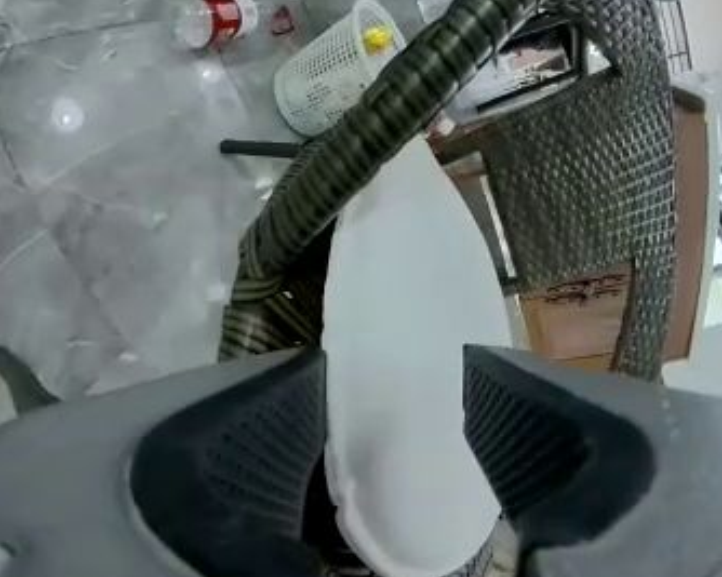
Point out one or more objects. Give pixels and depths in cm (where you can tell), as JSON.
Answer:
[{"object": "bottle", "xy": [219, 22], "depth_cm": 41.2}, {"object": "white basket", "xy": [333, 68], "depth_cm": 50.2}, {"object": "cushion", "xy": [398, 288]}]

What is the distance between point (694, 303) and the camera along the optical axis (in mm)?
466

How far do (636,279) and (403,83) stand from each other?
481mm

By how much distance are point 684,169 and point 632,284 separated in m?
0.199

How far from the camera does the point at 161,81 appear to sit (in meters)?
0.418

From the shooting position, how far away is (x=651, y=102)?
0.245 m

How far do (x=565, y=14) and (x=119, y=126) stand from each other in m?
0.555

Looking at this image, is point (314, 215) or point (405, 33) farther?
point (405, 33)

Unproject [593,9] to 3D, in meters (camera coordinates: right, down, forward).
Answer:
(0.178, -0.202, 0.149)

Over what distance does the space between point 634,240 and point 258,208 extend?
24.54 inches

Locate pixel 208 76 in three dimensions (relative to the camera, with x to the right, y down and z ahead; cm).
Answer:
(-29.1, -36.1, 48.6)

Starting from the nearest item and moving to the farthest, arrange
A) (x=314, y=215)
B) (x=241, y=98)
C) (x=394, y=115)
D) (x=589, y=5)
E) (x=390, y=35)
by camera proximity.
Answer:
(x=394, y=115), (x=314, y=215), (x=589, y=5), (x=390, y=35), (x=241, y=98)

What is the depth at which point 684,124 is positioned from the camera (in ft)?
0.945

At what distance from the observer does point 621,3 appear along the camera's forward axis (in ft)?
0.468

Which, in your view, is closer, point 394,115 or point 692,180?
point 394,115

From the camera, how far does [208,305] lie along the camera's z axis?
1.693 feet

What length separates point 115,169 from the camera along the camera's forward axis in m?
0.384

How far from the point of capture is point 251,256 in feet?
0.375
